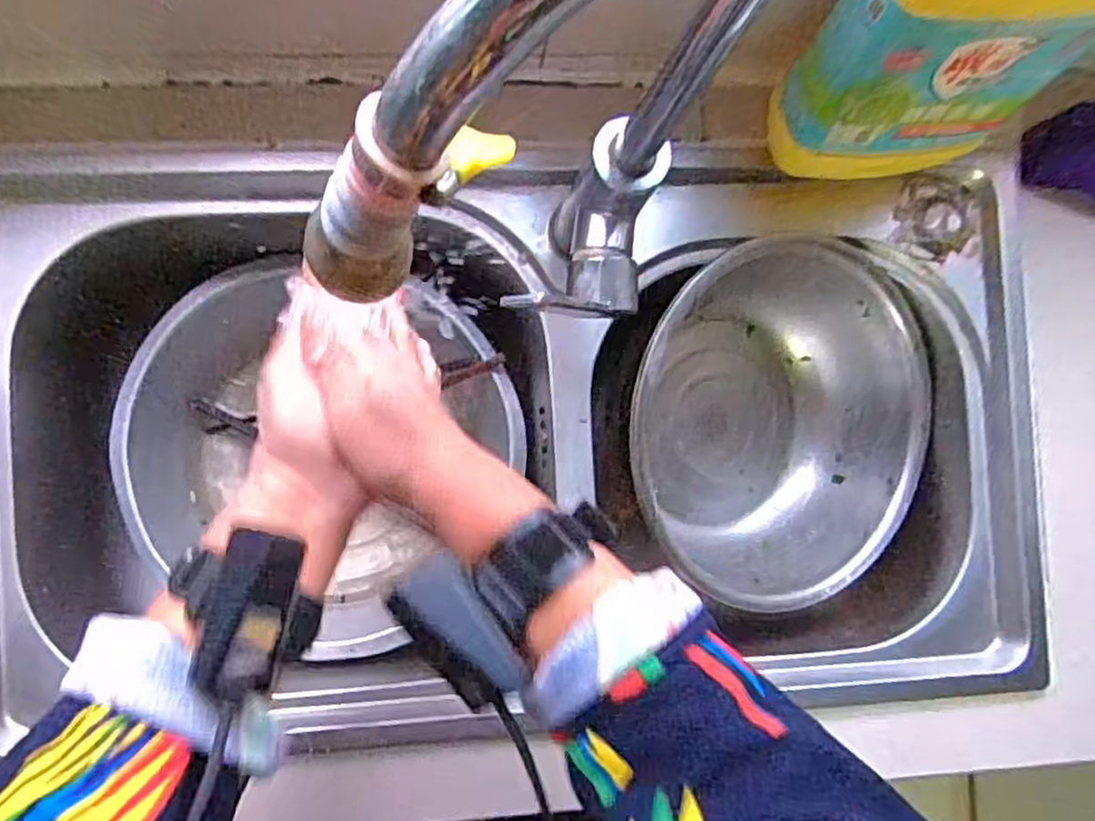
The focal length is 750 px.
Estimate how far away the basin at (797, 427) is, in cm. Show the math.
Edges: (780, 237), (780, 615)
Physical size ≈ 30.0 cm
Apparent size = 615 − 237 = 378 px
Depth = focal length × physical size / apparent size = 750 × 30.0 / 378 = 59.5 cm
